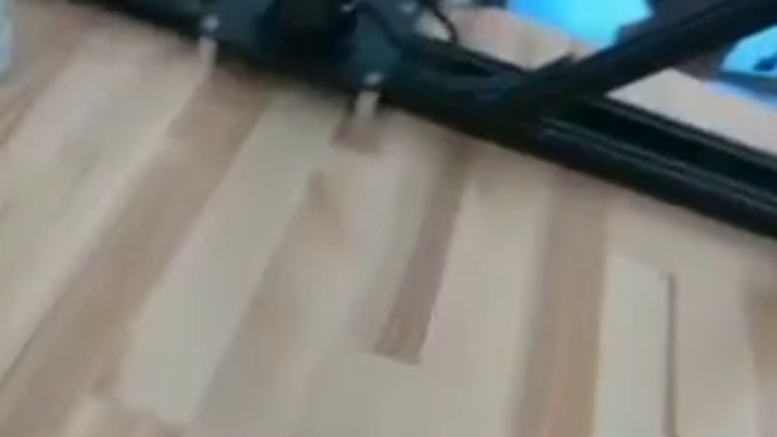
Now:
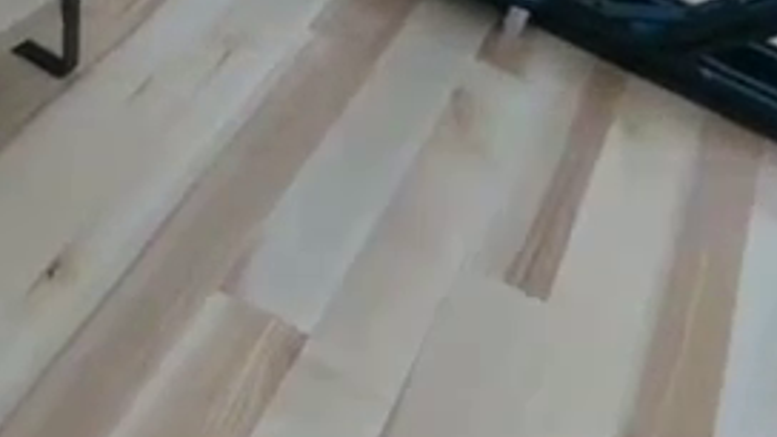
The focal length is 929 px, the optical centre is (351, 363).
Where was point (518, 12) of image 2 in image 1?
[368, 95]
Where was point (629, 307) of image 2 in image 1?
[497, 361]
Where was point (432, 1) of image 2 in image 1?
[285, 94]
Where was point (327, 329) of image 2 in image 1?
[202, 421]
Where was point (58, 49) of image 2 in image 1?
out of view
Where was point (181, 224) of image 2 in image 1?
[49, 337]
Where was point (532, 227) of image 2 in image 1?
[397, 297]
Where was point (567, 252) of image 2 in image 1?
[432, 317]
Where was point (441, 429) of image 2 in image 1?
out of view
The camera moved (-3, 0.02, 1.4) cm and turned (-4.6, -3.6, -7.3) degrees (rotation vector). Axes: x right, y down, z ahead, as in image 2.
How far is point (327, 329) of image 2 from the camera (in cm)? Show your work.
In image 1: (202, 421)
Lens distortion: small
Without the rotation = (202, 421) rotated by (4.6, 3.6, 7.3) degrees = (260, 331)
Parallax in x = 260 − 327 = -67 px
Pixels from centre = 260 − 351 = -91 px
Depth = (focal length × move right − pixels from centre × move ahead) ÷ parallax = (929 × (-3) − (-91) × 1.4) ÷ (-67) = (-2787 − (-127.4)) ÷ (-67) = -2659.6 ÷ (-67) = 39.7 cm
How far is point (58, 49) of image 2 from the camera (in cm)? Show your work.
In image 1: out of view, so can't triangulate
Depth by eye ≈ 43.8 cm
